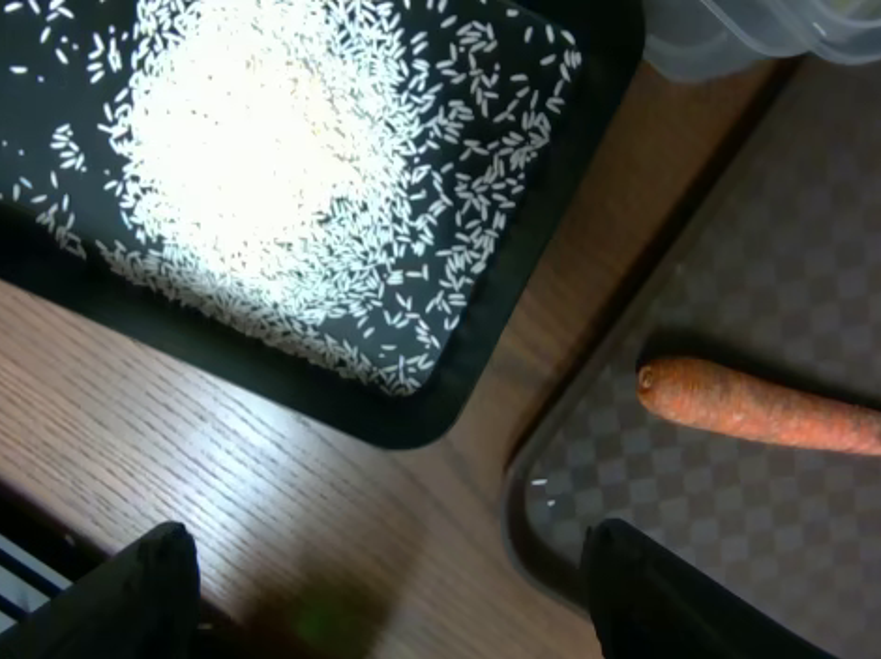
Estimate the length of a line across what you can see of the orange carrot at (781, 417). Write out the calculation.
Real size ~ 2.2 cm
Edges: (776, 442), (789, 389)
Apparent size = sqrt((789 - 776)**2 + (442 - 389)**2) = 55 px
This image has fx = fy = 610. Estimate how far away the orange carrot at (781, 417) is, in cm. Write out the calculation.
Depth = focal length * real size / apparent size = 610 * 2.2 / 55 = 24.4 cm
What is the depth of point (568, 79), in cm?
24.3
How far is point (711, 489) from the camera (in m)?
0.275
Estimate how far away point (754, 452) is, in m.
0.271
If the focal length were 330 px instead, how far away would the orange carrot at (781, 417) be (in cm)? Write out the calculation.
Depth = focal length * real size / apparent size = 330 * 2.2 / 55 = 13.2 cm
